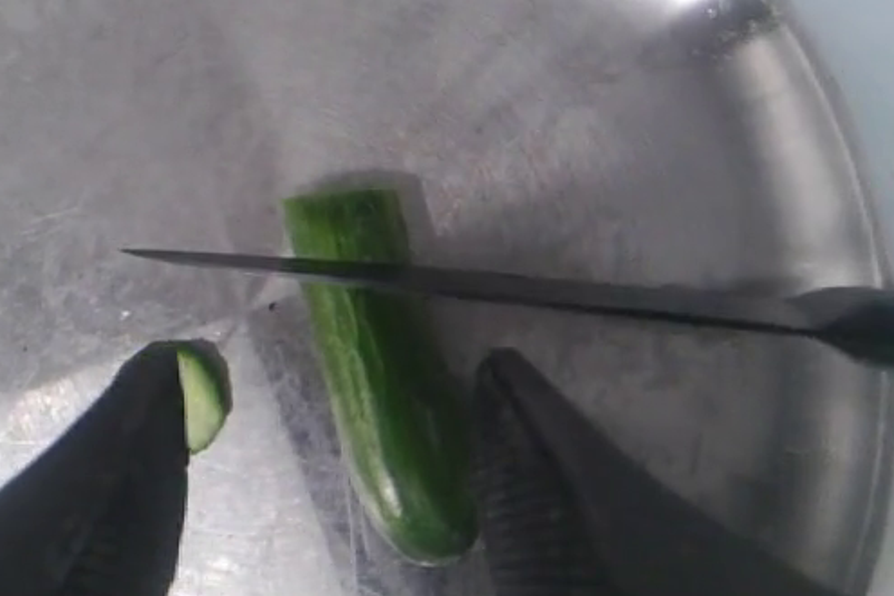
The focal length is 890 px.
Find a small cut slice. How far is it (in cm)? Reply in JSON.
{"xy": [204, 396], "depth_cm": 18.6}
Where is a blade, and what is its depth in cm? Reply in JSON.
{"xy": [502, 291], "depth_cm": 19.1}
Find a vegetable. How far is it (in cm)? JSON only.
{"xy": [380, 381], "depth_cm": 17.6}
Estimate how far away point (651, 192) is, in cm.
19.3
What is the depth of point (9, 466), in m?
0.19
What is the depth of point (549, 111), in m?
0.20
